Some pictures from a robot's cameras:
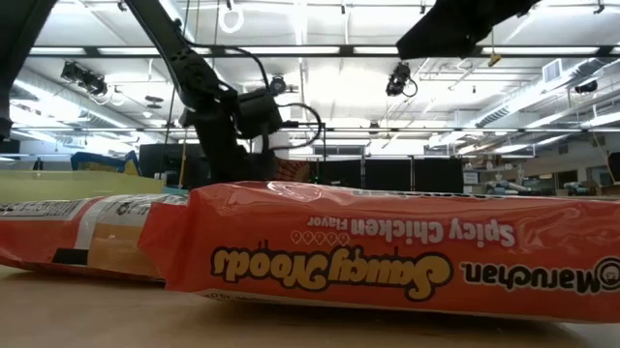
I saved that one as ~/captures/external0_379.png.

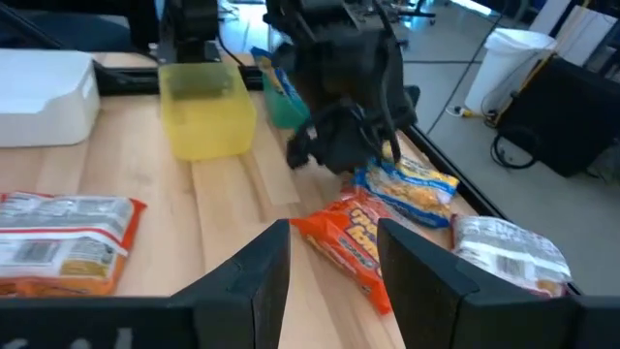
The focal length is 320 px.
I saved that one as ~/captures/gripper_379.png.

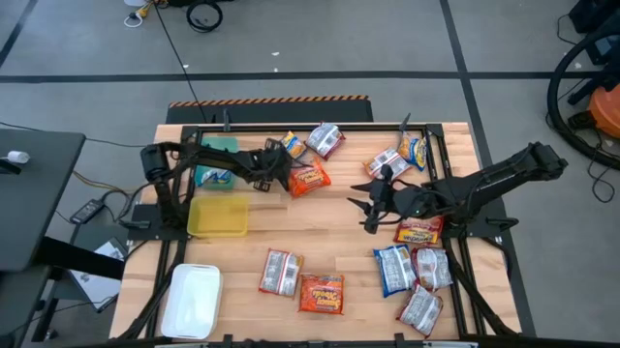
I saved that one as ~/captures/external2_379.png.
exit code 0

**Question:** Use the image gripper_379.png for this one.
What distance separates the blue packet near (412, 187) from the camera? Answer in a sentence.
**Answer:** That's 43.7 cm.

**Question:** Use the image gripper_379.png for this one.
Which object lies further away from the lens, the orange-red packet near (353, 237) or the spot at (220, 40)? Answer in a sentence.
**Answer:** That's the spot at (220, 40).

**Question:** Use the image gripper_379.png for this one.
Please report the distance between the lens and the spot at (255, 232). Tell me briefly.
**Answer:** Maybe 38.0 cm.

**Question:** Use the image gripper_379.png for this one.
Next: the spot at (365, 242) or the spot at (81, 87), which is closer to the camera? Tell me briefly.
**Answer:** The spot at (365, 242), it seems.

